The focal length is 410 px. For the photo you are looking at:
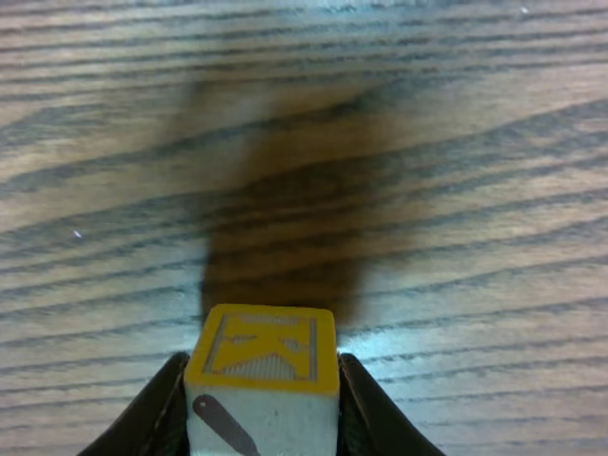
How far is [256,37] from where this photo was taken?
0.269 feet

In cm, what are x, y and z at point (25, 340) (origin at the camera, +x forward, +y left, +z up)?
(10.6, 7.7, -3.1)

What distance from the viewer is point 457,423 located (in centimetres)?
11.9

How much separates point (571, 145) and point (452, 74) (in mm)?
30

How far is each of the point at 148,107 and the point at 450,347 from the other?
0.308ft

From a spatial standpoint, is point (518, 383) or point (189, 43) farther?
point (518, 383)

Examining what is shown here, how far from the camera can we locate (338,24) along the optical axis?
82mm

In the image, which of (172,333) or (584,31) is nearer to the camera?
(584,31)

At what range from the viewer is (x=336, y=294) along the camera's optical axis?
0.103 m

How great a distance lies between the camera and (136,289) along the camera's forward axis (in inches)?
4.00

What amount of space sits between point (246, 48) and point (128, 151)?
3.4 cm

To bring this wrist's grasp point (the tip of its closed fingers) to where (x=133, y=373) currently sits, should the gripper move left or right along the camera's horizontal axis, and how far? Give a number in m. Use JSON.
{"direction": "left", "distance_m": 0.038}

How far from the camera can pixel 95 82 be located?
8.4cm

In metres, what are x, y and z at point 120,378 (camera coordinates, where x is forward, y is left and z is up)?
(0.111, 0.052, -0.043)

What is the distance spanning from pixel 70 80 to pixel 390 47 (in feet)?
0.222

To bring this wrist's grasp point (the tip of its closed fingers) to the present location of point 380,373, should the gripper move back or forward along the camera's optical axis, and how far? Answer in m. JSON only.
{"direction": "forward", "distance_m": 0.018}

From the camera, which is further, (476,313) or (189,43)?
(476,313)

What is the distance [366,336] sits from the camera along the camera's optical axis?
10.8 cm

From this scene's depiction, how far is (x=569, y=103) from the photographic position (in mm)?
89

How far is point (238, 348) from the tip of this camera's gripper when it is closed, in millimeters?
13

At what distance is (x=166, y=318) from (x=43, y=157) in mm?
49

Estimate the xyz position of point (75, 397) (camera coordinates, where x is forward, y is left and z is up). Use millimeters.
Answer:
(114, 67, -50)

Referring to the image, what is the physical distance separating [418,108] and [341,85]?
0.055 feet

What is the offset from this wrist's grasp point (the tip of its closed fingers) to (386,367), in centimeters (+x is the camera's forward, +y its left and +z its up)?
(1.7, -3.2, -0.3)

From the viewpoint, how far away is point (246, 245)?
0.322 feet
